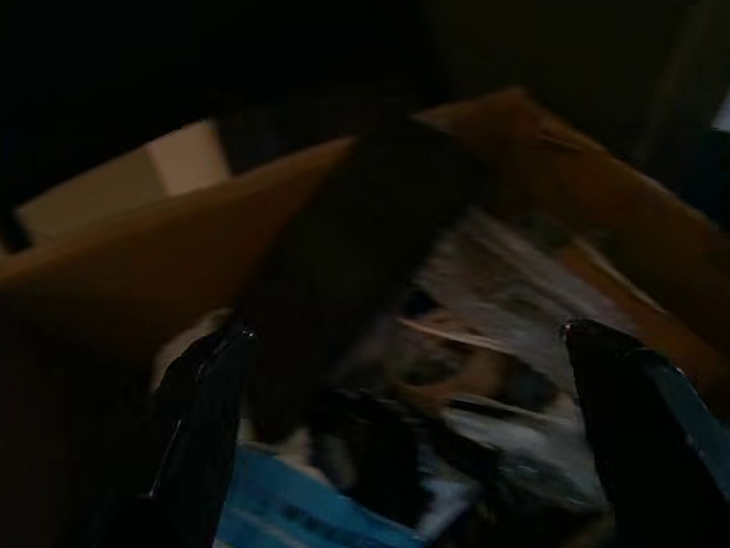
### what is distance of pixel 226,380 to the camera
~0.092 m

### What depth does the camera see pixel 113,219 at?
~0.399 m

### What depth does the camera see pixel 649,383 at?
~0.077 m

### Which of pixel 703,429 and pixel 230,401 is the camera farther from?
pixel 230,401

